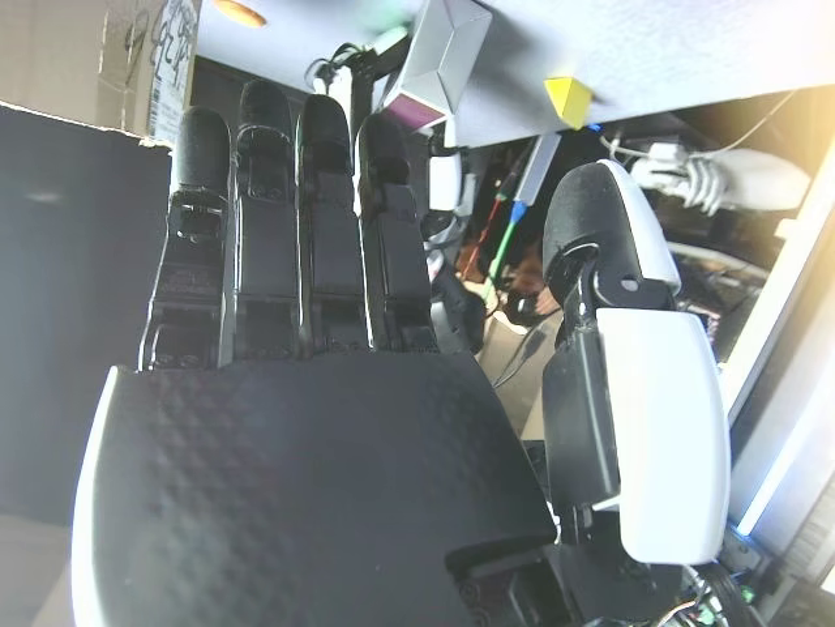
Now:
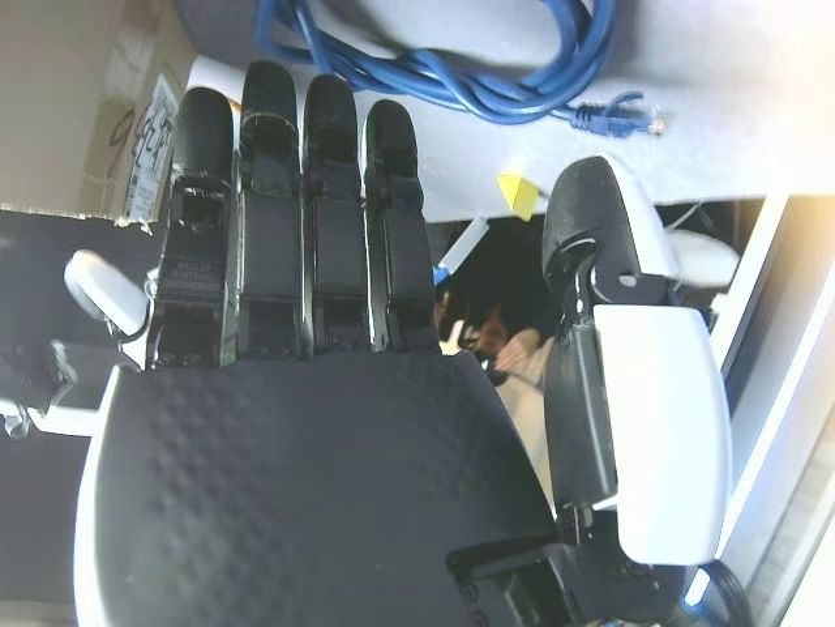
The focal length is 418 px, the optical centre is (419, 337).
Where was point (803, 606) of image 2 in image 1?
out of view
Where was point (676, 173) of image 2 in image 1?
[759, 57]
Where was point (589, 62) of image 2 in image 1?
out of view
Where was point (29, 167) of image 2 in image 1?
[40, 65]
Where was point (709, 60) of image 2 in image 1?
out of view
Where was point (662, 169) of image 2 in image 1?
[742, 53]
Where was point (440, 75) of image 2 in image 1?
out of view
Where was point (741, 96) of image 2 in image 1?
out of view
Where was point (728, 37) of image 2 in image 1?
out of view
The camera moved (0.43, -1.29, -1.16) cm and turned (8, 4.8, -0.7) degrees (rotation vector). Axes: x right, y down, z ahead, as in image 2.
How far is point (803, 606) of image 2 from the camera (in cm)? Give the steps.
Same point in image 1: out of view, so can't triangulate
Estimated depth ~ 31.9 cm
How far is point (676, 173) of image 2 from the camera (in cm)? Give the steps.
Same point in image 1: (759, 57)
Lens distortion: too large to triangulate
Estimated depth ~ 24.6 cm
